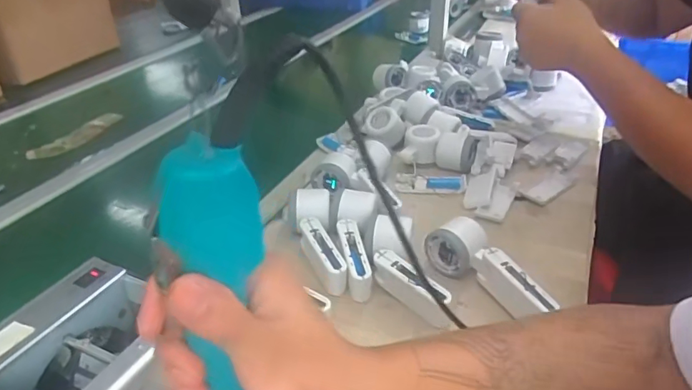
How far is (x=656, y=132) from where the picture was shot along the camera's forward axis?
55.1cm

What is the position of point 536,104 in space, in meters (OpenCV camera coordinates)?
(0.384, -0.182, 1.008)

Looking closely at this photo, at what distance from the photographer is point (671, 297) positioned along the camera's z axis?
0.758m

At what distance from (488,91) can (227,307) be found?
2.810 ft

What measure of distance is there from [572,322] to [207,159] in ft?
0.917

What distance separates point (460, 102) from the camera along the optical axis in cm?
97.1

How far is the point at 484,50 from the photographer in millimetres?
1098

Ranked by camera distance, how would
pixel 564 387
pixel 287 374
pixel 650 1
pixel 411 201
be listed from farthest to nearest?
pixel 650 1
pixel 411 201
pixel 564 387
pixel 287 374

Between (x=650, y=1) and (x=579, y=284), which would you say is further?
(x=650, y=1)

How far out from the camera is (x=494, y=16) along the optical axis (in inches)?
64.08

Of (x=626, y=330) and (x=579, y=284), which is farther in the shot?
(x=579, y=284)

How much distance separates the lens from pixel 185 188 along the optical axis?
0.209 metres

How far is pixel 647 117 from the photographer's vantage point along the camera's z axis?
0.558 metres

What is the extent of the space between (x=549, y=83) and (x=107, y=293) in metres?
0.983

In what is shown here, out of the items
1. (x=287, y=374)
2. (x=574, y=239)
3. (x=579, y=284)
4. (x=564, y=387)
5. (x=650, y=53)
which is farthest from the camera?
(x=650, y=53)

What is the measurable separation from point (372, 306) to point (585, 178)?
438 millimetres

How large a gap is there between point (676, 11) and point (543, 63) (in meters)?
0.443

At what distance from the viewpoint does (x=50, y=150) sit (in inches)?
35.35

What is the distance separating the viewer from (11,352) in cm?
33.0

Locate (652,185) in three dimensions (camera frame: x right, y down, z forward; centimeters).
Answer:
(48.1, -1.5, 78.4)

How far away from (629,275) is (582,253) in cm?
21.7

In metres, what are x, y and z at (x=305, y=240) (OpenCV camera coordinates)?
(-0.051, 0.056, 0.620)

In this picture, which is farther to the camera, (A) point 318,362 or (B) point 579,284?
(B) point 579,284
